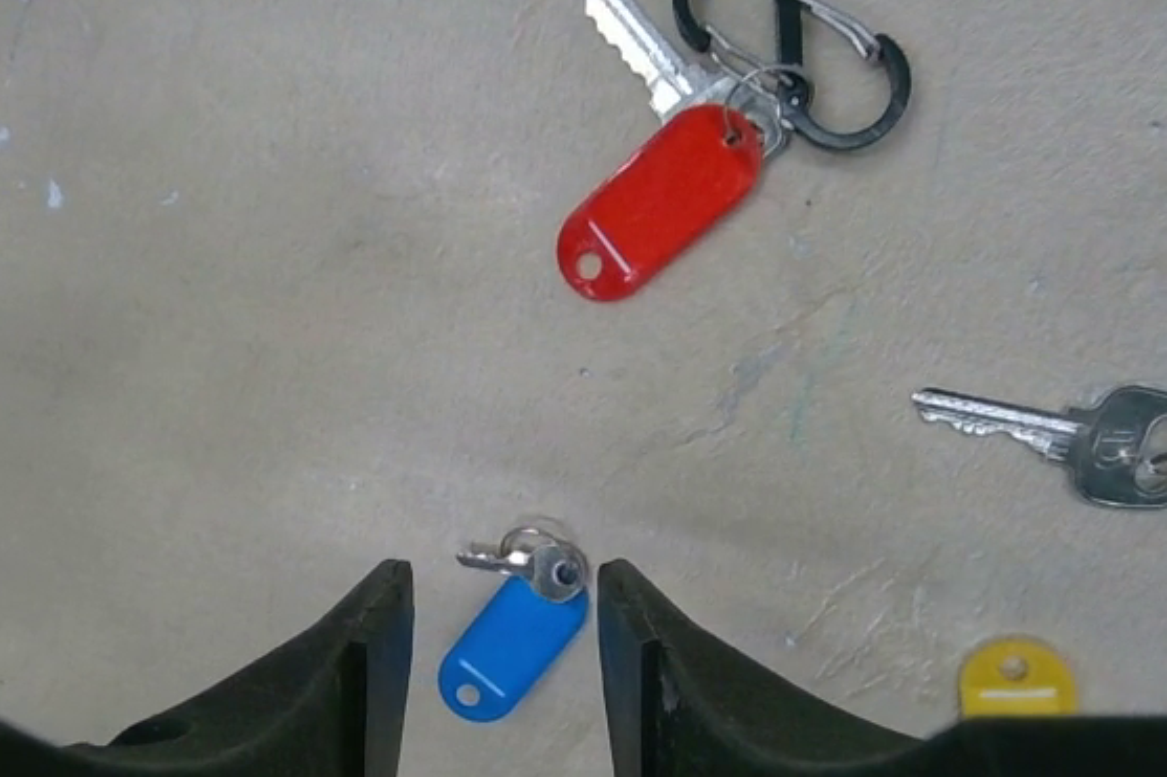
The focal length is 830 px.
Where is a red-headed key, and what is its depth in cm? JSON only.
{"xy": [694, 170], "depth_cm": 16.9}
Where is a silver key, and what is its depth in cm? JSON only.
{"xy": [1109, 442], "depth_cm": 16.5}
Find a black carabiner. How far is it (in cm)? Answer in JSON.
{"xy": [876, 49], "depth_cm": 15.5}
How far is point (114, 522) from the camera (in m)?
0.24
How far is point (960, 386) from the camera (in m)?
0.17
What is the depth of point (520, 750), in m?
0.23
